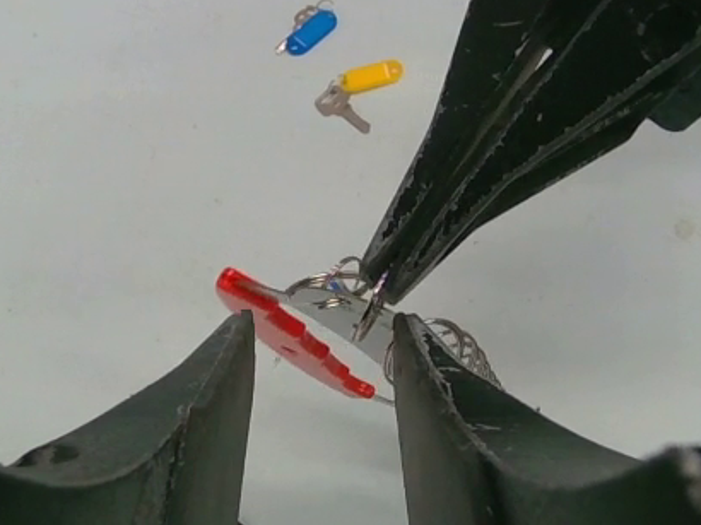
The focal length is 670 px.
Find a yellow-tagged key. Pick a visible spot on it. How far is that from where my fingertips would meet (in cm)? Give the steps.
Where the fingertips would meet: at (320, 325), depth ≈ 14.9 cm
Yellow-tagged key: at (366, 79), depth ≈ 50.2 cm
Ahead = object depth - fingertip depth = 50.2 - 14.9 = 35.3 cm
Right of the fingertips ≈ 3.0 cm
Down from the fingertips ≈ -14.3 cm
Total distance = sqrt(ahead^2 + right^2 + down^2) = sqrt(35.3^2 + 3.0^2 + (-14.3)^2) = 38.2 cm
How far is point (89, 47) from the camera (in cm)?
61.1
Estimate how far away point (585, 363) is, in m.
0.372
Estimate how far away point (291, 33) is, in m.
0.547
